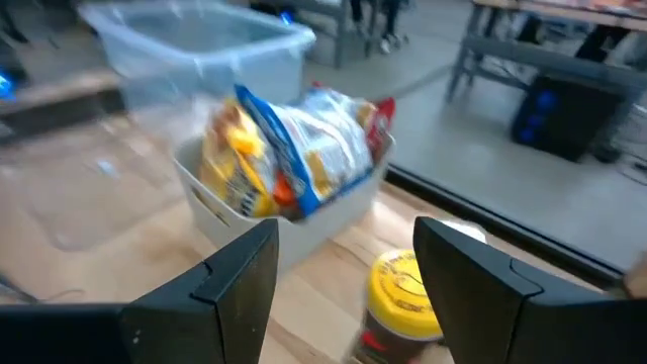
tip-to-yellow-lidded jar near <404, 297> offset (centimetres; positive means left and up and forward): (-3.0, -5.8, 3.8)
